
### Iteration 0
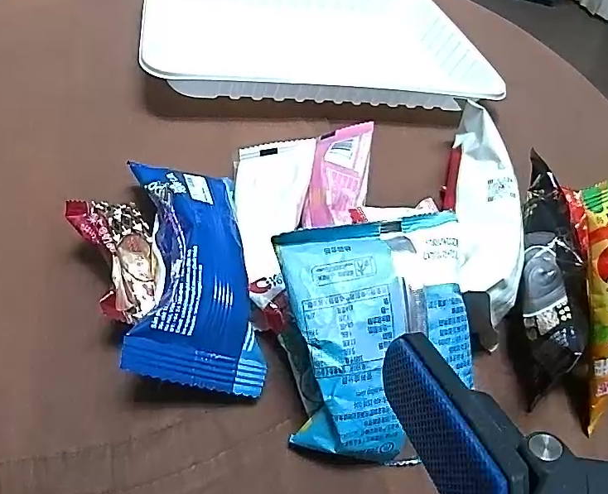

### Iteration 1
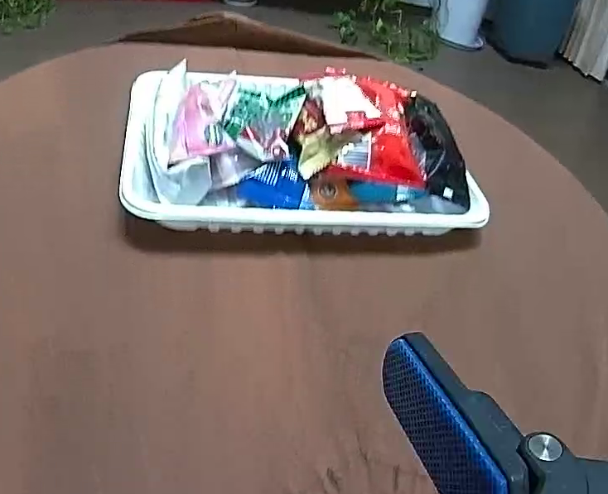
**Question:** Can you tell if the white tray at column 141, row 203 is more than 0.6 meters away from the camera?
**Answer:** no

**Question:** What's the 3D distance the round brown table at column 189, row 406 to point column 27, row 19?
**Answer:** Around 1.896 meters, point to point.

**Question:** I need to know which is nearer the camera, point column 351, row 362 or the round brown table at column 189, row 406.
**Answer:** Looks like the round brown table at column 189, row 406.

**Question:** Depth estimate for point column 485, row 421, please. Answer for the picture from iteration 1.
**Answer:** I'd estimate 0.083 meters.

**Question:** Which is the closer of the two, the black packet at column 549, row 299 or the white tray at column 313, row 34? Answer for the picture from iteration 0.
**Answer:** I'd say the black packet.

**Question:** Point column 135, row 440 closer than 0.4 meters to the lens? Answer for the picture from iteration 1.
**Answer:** yes

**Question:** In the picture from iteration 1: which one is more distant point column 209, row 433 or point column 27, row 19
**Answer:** Looks like point column 27, row 19.

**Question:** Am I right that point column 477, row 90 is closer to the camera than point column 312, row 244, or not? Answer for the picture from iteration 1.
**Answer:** no

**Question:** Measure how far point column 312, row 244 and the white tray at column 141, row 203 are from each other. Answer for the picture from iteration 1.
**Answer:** Roughly 0.115 meters in a straight line.

